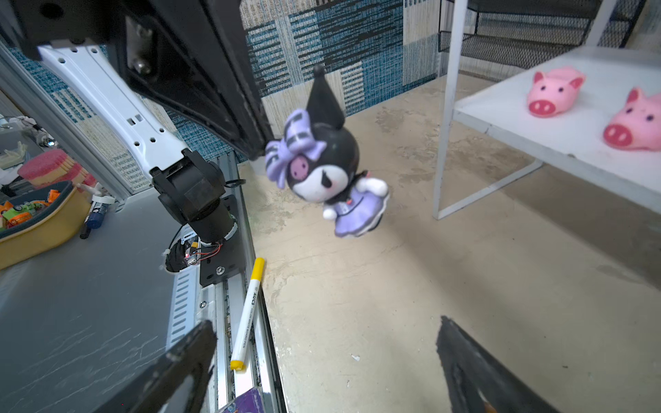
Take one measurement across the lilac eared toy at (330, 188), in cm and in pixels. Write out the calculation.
Real size ≈ 5.7 cm
Edge pixels: (290, 114), (357, 236)
Size in pixels = sqrt((357 - 290)^2 + (236 - 114)^2) = 139 px
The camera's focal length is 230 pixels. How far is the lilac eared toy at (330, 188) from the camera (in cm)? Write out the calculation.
Distance = focal length * real size / size in pixels = 230 * 5.7 / 139 = 9.4 cm
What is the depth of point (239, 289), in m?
0.347
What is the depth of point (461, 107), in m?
0.242
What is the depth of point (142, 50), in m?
0.108
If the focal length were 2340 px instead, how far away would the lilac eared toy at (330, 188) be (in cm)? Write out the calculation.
Distance = focal length * real size / size in pixels = 2340 * 5.7 / 139 = 96.0 cm
